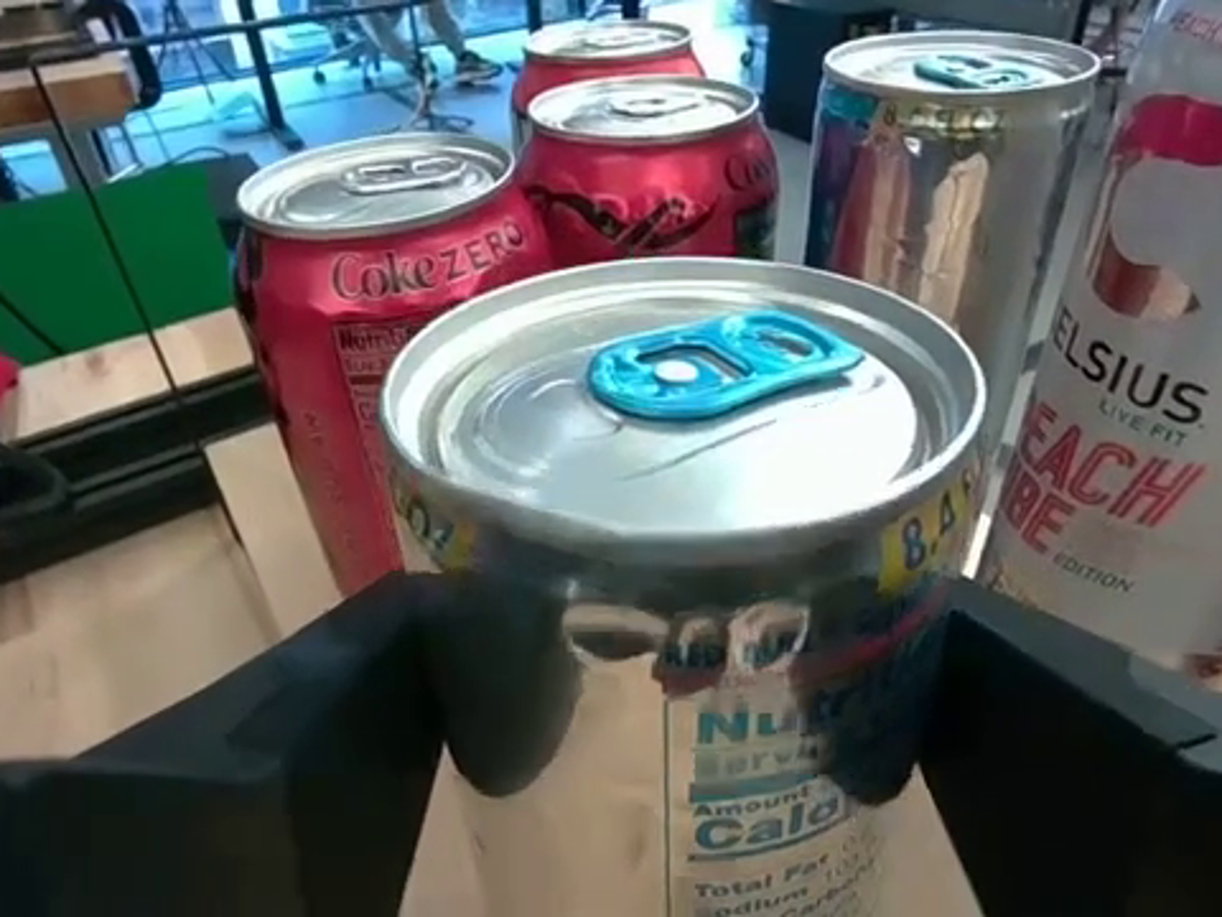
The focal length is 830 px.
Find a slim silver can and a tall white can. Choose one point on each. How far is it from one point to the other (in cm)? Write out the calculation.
Slim silver can: pixel (955, 110), depth ≈ 14.7 cm
Tall white can: pixel (1220, 421), depth ≈ 12.4 cm
Gap across the image ≈ 6.4 cm
Depth gap = 14.7 − 12.4 = 2.3 cm
Total distance = √(gap across the image² + depth gap²) = √(6.4² + 2.3²) = 6.8 cm
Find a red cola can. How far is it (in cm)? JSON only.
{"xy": [650, 166], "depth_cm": 17.3}
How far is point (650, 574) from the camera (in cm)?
6.2
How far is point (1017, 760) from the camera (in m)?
0.075
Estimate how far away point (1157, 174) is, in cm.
11.9
